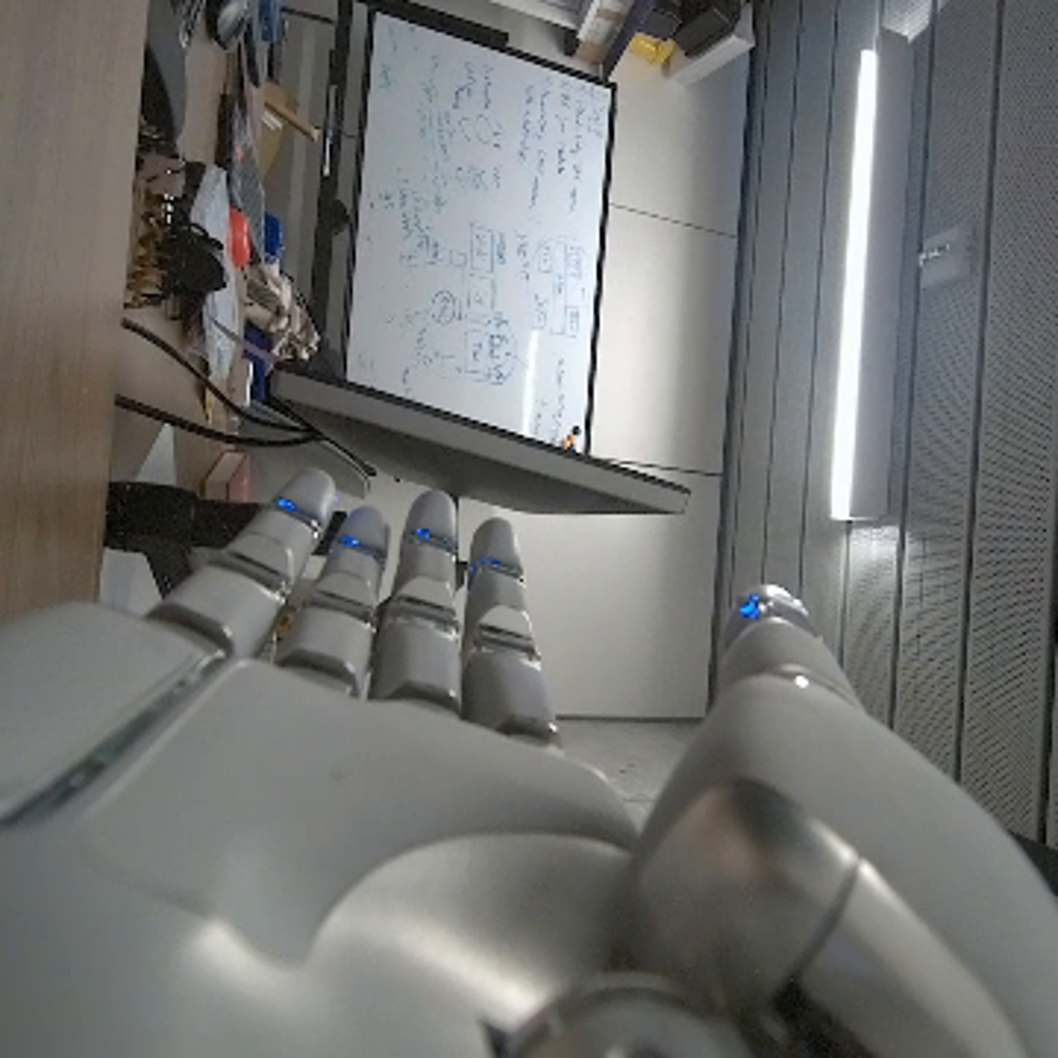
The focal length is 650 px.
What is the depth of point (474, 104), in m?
1.983
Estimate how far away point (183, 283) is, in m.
0.633
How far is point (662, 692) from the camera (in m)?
2.437
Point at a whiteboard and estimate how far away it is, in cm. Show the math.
Pixel: (483, 121)
Endpoints: (356, 219), (602, 238)
Size in pixels = sqrt((602 - 356)^2 + (238 - 219)^2) = 247 px
True size ≈ 76.1 cm
Distance = focal length * true size / size in pixels = 650 * 76.1 / 247 = 200.3 cm
